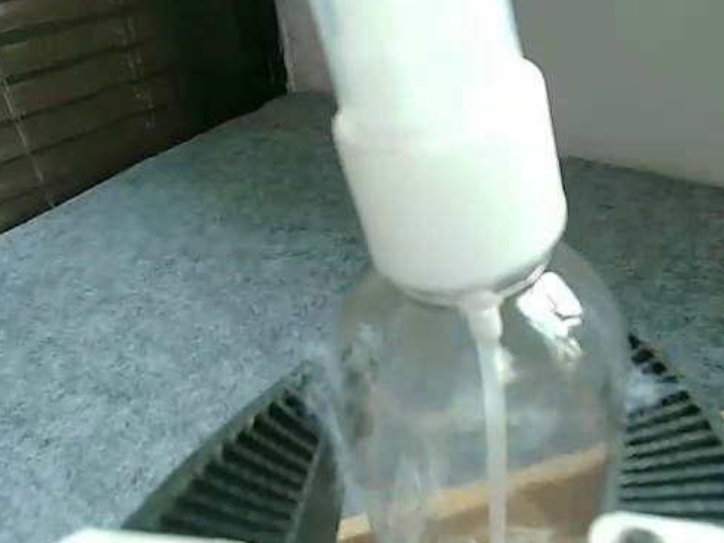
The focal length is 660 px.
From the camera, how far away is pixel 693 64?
315 mm

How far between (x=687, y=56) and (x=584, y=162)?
0.077m

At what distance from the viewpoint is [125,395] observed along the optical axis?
0.266 meters

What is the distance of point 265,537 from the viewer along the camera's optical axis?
8.9 centimetres

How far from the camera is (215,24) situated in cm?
46.0

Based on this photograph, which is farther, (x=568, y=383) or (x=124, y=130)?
(x=124, y=130)

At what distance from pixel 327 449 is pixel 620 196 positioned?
275 mm

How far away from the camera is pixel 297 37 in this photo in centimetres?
47.6

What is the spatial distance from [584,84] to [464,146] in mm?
310

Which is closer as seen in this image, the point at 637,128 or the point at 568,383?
the point at 568,383

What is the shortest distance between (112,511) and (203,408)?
0.152ft

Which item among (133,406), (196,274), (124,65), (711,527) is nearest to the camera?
(711,527)

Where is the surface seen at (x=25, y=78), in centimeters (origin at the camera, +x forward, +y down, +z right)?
(40.2, -11.4, -19.8)

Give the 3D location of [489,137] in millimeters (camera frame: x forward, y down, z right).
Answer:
(80, -16, 16)

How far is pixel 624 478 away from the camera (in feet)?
0.298

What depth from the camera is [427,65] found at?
0.077 meters

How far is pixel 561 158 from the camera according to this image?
378 mm
